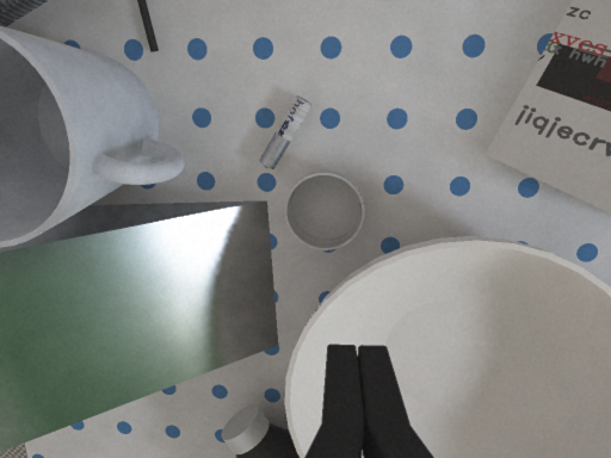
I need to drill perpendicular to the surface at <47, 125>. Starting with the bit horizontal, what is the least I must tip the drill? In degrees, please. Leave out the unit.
89
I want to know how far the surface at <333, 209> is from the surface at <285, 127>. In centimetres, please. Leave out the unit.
5.7
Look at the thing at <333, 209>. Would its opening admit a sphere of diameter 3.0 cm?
yes
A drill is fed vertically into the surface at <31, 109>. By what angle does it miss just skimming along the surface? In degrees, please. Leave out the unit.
6
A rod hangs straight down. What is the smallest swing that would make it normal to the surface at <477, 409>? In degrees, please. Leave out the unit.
9
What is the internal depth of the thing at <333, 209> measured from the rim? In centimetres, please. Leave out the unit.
1.5
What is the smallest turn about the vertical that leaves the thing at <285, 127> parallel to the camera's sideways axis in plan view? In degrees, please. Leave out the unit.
58
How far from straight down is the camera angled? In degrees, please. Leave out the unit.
18
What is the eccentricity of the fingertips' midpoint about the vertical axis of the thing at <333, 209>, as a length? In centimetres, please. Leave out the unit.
2.5
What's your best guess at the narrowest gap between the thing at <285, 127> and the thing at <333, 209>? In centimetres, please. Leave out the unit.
1.6
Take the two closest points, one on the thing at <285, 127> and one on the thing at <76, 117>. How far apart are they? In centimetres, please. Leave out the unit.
4.4
